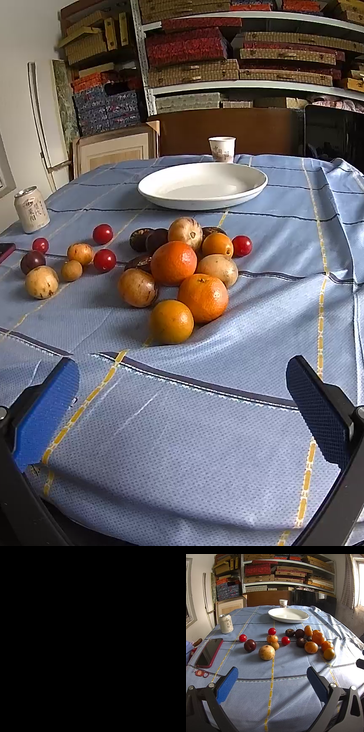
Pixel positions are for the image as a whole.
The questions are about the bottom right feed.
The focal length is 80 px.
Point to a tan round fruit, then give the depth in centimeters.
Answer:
(266, 652), 21.9 centimeters

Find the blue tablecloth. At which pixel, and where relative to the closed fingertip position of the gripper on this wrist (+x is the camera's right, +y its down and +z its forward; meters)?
(287, 691), offset (0.030, 0.058, 0.017)

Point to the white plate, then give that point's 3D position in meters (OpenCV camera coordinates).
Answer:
[288,615], at (0.093, -0.188, 0.549)

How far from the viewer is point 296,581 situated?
3.927 ft

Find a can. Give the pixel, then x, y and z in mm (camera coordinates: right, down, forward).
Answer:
[225, 623], at (-224, -88, 331)

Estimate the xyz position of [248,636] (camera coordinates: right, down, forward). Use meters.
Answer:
(-0.109, -0.027, 0.340)

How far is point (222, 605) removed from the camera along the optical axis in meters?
1.24

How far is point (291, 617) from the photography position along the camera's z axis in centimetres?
51.2

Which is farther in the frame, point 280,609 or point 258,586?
point 258,586

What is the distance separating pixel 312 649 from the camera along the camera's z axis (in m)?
0.24

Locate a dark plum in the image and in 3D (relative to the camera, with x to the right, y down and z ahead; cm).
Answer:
(250, 645), at (-7.6, 0.7, 24.9)

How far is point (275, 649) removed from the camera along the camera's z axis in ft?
0.87

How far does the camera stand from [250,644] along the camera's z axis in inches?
9.81

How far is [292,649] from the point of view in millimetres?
273

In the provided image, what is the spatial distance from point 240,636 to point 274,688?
0.23 meters

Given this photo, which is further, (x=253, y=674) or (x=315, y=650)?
(x=315, y=650)

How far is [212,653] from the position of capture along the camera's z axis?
0.24 metres

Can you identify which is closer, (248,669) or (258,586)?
(248,669)

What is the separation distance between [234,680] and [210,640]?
12.80 inches

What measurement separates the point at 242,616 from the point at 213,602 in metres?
1.31

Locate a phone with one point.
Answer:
(210, 652)

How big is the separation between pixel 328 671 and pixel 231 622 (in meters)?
0.42

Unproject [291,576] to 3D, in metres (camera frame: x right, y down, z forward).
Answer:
(0.304, -1.218, 1.157)
